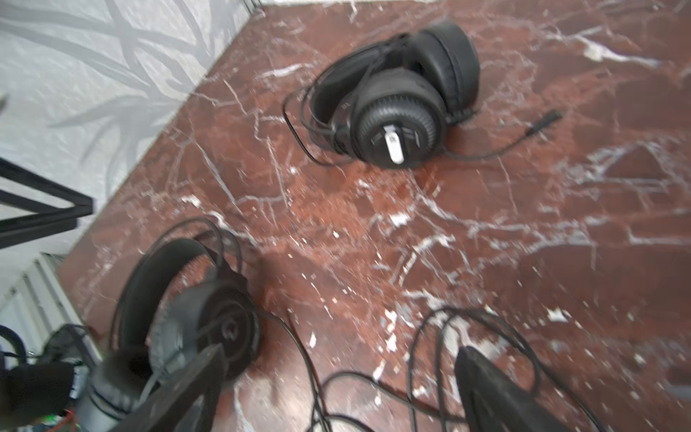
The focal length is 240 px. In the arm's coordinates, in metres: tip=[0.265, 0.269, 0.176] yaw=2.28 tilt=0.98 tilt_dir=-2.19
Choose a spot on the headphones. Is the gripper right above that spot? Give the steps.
Headphones: at (209, 314)
Going straight down, the gripper lands at: (391, 352)
Error right in the image ≈ -0.151 m
Error up in the image ≈ 0.031 m
Image right, in the arm's axes = (cos(yaw), sin(yaw)) = (cos(2.28), sin(2.28)) = (-0.651, 0.759)
Image up, in the arm's axes = (-sin(yaw), cos(yaw)) = (-0.759, -0.651)
Move = error right × image right + error up × image up = -0.151 × (-0.651, 0.759) + 0.031 × (-0.759, -0.651) = (0.075, -0.135) m
Target = tip + move = (0.265, 0.269) + (0.075, -0.135) = (0.340, 0.134) m
Distance to move = √(0.075² + (-0.135)²) = 0.154 m
Lined up (within 0.02 m)? 0.154 ≥ 0.02, so no
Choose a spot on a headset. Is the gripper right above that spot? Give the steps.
Headset: at (387, 99)
Going straight down, the gripper lands at: (391, 352)
Error right in the image ≈ 0.031 m
Error up in the image ≈ 0.199 m
Image right, in the arm's axes = (cos(yaw), sin(yaw)) = (cos(2.28), sin(2.28)) = (-0.651, 0.759)
Image up, in the arm's axes = (-sin(yaw), cos(yaw)) = (-0.759, -0.651)
Move = error right × image right + error up × image up = 0.031 × (-0.651, 0.759) + 0.199 × (-0.759, -0.651) = (-0.171, -0.106) m
Target = tip + move = (0.265, 0.269) + (-0.171, -0.106) = (0.094, 0.163) m
Distance to move = √((-0.171)² + (-0.106)²) = 0.201 m
Lined up (within 0.02 m)? 0.201 ≥ 0.02, so no
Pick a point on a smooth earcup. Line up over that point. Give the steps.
Smooth earcup: at (440, 54)
Going straight down, the gripper lands at: (391, 352)
Error right in the image ≈ 0.086 m
Error up in the image ≈ 0.238 m
Image right, in the arm's axes = (cos(yaw), sin(yaw)) = (cos(2.28), sin(2.28)) = (-0.651, 0.759)
Image up, in the arm's axes = (-sin(yaw), cos(yaw)) = (-0.759, -0.651)
Move = error right × image right + error up × image up = 0.086 × (-0.651, 0.759) + 0.238 × (-0.759, -0.651) = (-0.237, -0.090) m
Target = tip + move = (0.265, 0.269) + (-0.237, -0.090) = (0.028, 0.179) m
Distance to move = √((-0.237)² + (-0.090)²) = 0.254 m
Already lined up (within 0.02 m)? 0.254 ≥ 0.02, so no
